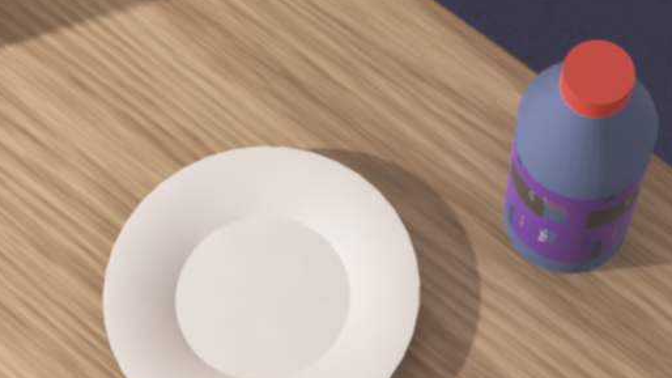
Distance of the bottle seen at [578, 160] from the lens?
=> 28.6 inches
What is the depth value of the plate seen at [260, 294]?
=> 32.6 inches
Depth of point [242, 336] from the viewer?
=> 32.3 inches
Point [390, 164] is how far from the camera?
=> 33.8 inches
